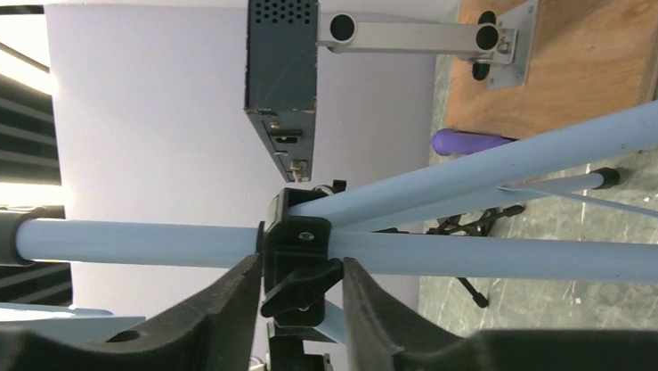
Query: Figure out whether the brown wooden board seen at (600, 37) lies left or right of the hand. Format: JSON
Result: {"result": "right"}
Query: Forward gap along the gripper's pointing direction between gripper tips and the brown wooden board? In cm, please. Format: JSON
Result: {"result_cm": 26.6}
